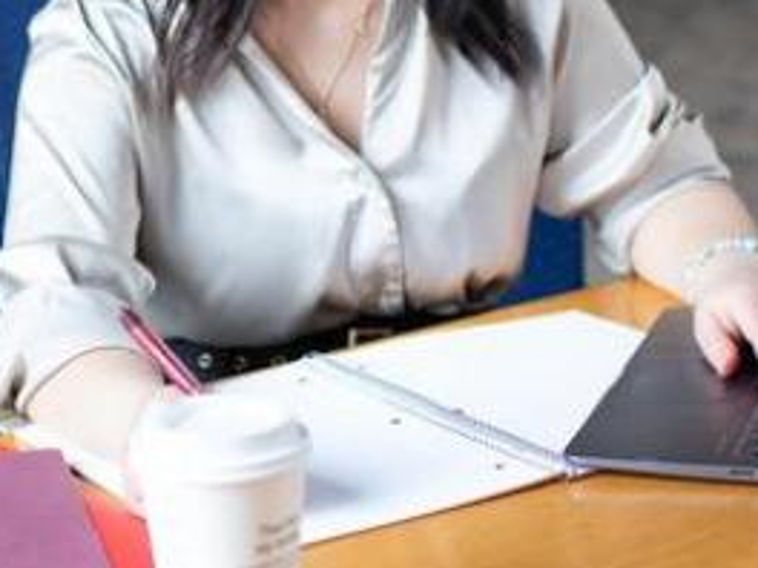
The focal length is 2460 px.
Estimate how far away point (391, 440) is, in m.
1.499
